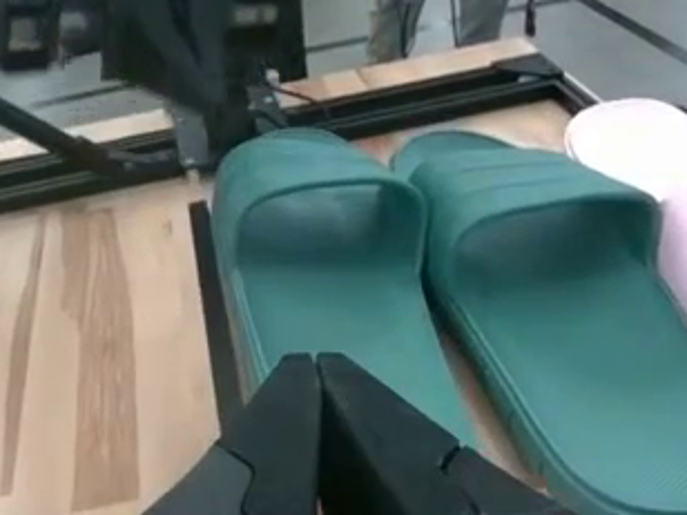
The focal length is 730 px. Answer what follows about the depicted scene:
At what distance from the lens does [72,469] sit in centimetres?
48.5

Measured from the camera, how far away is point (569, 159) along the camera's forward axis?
0.376 meters

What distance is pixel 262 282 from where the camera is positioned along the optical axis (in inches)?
13.06

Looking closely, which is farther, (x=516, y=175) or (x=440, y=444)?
(x=516, y=175)

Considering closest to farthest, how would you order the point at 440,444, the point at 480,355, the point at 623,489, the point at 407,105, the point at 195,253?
the point at 440,444, the point at 623,489, the point at 480,355, the point at 195,253, the point at 407,105

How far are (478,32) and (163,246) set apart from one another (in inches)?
67.21

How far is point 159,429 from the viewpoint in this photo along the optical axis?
0.510 metres

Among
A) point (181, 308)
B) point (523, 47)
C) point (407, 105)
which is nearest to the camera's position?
point (181, 308)

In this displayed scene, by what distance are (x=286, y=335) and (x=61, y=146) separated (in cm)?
51.4

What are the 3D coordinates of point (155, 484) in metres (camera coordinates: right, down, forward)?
(-0.127, 0.153, 0.474)

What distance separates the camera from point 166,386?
0.543 m

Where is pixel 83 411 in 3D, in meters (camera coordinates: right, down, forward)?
(-0.196, 0.116, 0.525)

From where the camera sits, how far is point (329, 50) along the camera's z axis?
3.038 m

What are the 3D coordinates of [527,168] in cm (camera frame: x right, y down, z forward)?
(8.7, -4.3, 36.4)

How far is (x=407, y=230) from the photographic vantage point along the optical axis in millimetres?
355

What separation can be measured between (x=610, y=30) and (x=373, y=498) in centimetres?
327.1

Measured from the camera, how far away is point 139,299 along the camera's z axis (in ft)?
2.053

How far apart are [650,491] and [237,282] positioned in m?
0.179

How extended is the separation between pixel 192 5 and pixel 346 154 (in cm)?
12.2

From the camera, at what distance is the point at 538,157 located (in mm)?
377

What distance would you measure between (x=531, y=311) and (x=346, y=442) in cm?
26.6

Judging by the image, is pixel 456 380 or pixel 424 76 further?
pixel 424 76

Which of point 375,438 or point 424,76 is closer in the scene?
point 375,438
